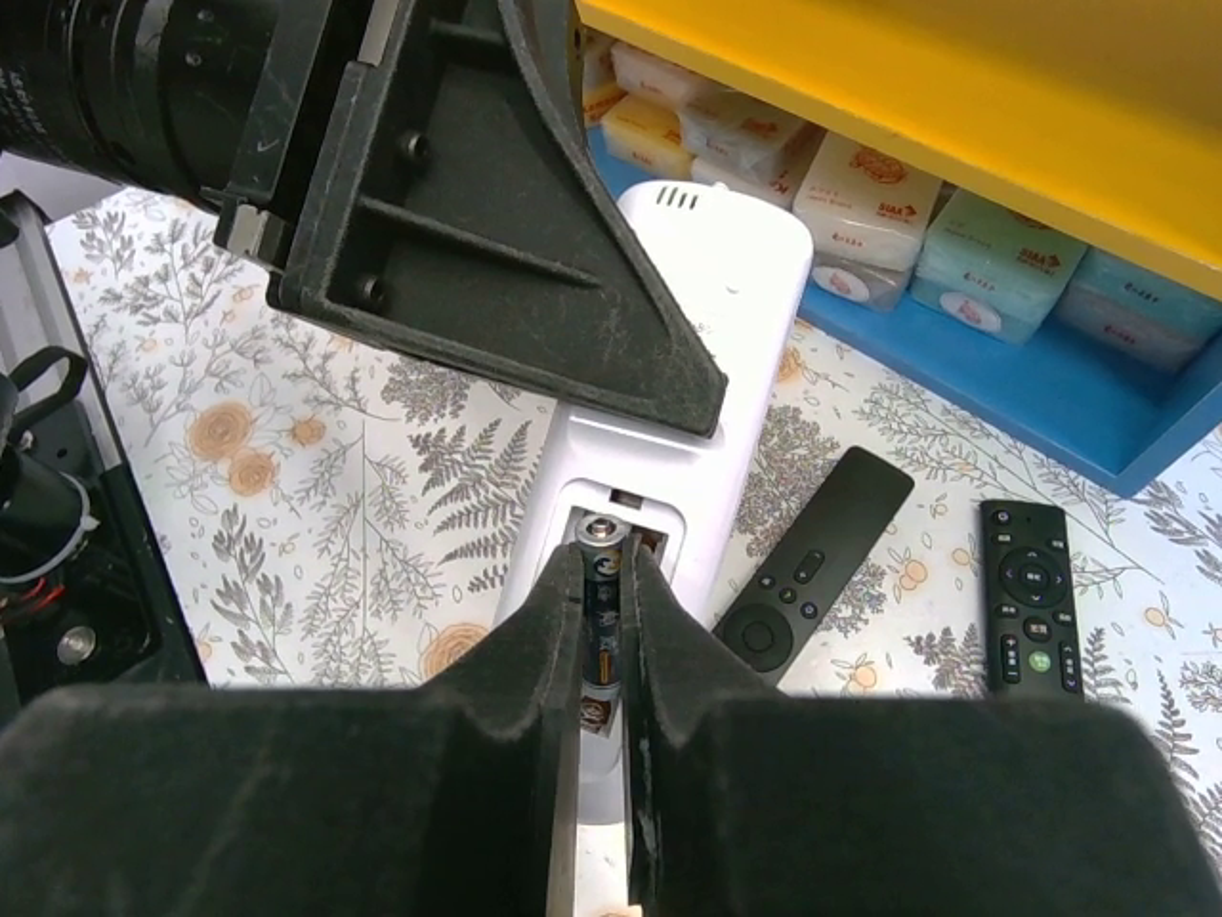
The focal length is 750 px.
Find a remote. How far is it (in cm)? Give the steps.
Location: (774, 616)
Edges: (783, 538), (844, 584)
Span in the image = sqrt((844 - 783)**2 + (584 - 538)**2) = 76 px
Actual span ~ 3.6 cm
Distance = focal length * actual span / span in the image = 750 * 3.6 / 76 = 35.5 cm
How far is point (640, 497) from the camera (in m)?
0.157
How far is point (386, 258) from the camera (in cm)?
15.0
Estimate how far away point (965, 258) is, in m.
0.377
